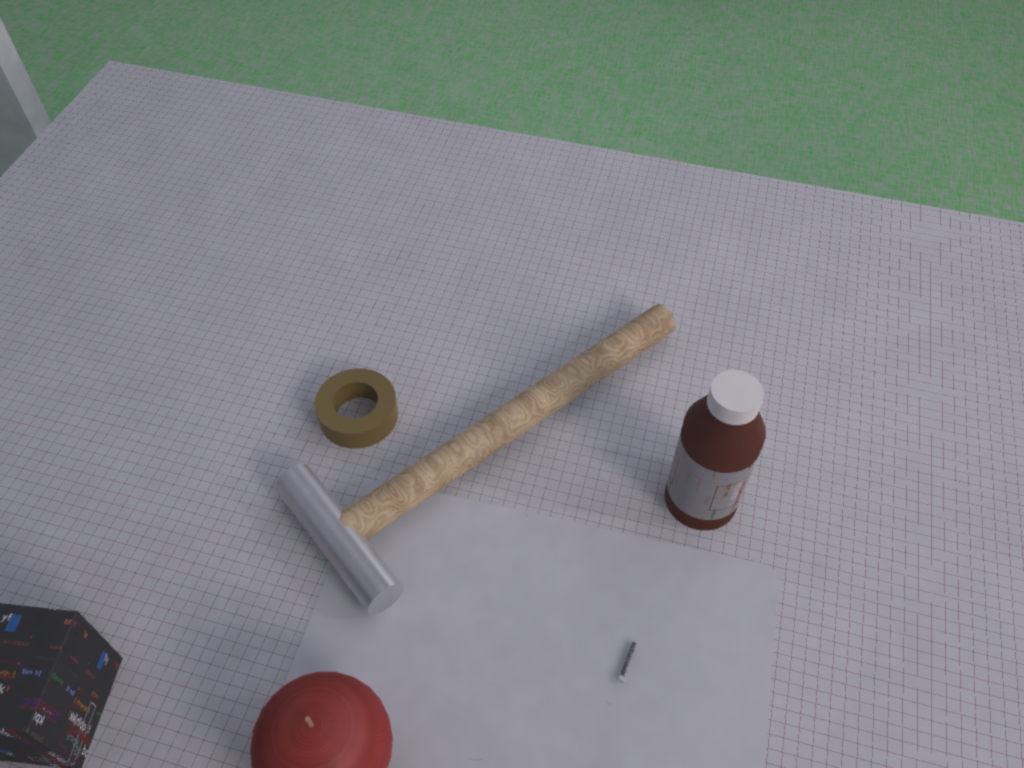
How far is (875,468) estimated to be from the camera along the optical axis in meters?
0.63

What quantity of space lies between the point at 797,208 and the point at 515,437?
1.148 feet

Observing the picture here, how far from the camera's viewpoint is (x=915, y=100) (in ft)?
7.12

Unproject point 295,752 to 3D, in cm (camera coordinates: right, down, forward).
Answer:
(-10.7, 18.3, 44.7)

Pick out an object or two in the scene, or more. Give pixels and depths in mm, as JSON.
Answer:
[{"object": "hammer", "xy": [449, 462], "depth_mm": 599}]

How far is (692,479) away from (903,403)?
0.21 m

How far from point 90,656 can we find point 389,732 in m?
0.18

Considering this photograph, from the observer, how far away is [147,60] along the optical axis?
7.418 ft

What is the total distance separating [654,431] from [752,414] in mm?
140

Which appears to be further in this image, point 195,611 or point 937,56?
point 937,56

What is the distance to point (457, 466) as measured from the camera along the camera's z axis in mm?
602

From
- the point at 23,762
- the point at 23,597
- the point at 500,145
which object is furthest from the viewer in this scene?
the point at 500,145

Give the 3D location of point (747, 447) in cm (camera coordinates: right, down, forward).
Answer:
(13.8, 3.7, 52.6)

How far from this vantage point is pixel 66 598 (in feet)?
1.86

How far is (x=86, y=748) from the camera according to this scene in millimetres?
509

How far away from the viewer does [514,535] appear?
0.59 meters

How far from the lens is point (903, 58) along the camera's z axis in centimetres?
227.5

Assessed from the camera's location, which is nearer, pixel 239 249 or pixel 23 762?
pixel 23 762
